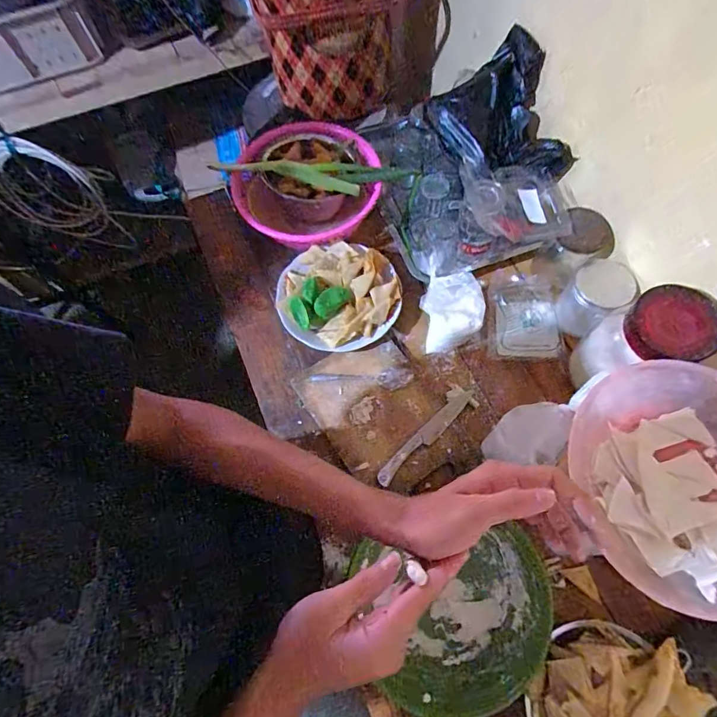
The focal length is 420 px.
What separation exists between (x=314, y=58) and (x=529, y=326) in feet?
2.131

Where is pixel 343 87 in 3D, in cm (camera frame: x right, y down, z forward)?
(-2.8, -56.3, 90.5)

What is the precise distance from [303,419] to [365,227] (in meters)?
0.369

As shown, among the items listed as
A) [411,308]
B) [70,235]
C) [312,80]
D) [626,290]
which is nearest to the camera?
[626,290]

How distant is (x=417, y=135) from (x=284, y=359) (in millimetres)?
482

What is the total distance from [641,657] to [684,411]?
296mm

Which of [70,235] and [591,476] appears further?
[70,235]

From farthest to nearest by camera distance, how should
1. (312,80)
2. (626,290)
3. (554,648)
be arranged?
(312,80) > (626,290) > (554,648)

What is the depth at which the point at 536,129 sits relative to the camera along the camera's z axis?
725 millimetres

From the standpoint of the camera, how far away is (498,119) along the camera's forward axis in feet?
2.410

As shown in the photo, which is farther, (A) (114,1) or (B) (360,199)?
(A) (114,1)

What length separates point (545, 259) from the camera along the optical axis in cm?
74.4

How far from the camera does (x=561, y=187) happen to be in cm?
70.6

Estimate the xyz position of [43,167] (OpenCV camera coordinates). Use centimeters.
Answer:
(-81.1, -49.1, 114.3)

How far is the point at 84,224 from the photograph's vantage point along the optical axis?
4.084ft

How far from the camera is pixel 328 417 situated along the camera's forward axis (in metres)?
0.659

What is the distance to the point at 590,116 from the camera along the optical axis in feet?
2.122

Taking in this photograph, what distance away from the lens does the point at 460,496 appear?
30.2 centimetres

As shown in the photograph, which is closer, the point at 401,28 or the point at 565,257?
the point at 565,257

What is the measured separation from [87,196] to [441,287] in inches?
42.95

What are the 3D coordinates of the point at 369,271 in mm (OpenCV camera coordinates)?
(20, -142, 700)

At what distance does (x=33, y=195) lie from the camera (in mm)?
1194

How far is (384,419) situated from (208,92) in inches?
40.98
